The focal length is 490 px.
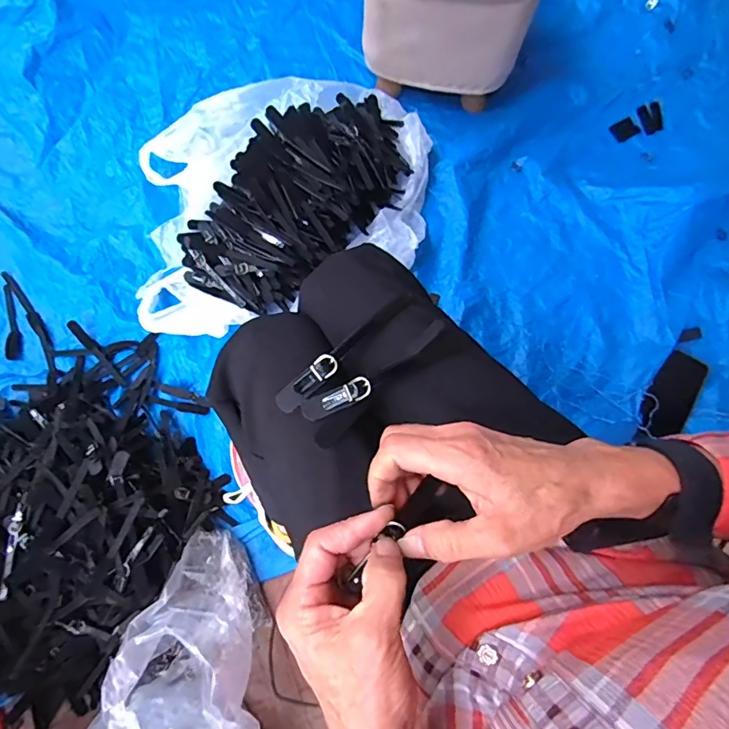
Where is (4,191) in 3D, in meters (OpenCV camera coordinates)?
(-0.666, -0.318, 0.919)

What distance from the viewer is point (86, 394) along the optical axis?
31.77 inches

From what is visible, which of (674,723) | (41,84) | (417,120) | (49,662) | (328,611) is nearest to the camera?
(674,723)

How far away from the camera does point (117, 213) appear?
0.903m

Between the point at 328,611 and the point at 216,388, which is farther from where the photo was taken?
the point at 216,388

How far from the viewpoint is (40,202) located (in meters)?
0.915

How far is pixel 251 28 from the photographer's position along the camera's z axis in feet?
3.276

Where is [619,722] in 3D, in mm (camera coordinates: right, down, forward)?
(103, 144, 190)

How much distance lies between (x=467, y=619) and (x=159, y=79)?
1.084 m

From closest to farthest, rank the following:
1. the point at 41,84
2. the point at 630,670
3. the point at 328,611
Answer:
1. the point at 630,670
2. the point at 328,611
3. the point at 41,84

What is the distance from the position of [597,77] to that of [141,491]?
3.587 ft

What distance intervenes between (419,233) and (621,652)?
2.367 feet

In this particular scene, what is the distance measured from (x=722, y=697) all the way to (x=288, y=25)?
118.1 centimetres

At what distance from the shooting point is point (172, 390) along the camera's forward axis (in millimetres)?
818

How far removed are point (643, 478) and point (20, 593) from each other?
781 millimetres

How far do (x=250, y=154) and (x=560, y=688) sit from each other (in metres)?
0.754

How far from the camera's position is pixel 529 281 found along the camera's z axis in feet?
2.822

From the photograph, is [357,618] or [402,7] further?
[402,7]

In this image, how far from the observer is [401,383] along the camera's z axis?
0.404 m

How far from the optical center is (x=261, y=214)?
773 millimetres

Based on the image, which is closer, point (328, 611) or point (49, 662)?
point (328, 611)

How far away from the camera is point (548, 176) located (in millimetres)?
906

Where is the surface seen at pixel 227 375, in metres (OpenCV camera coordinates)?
(-0.121, 0.010, 0.429)
